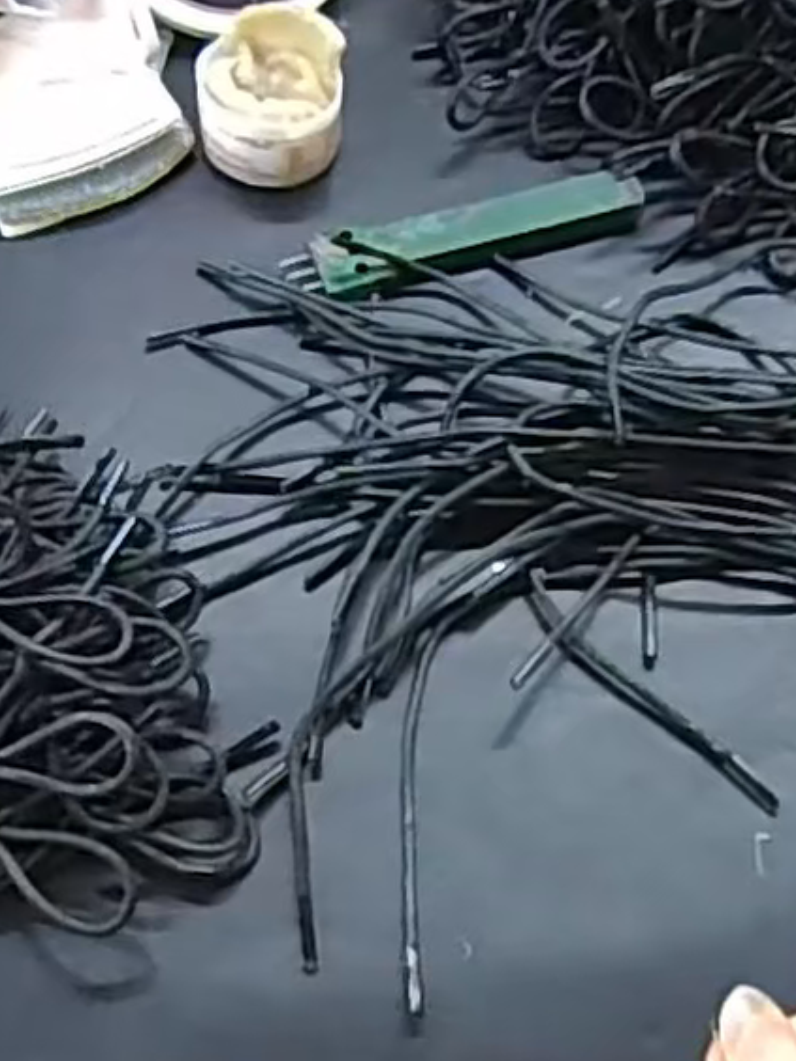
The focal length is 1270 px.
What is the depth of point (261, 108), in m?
0.372
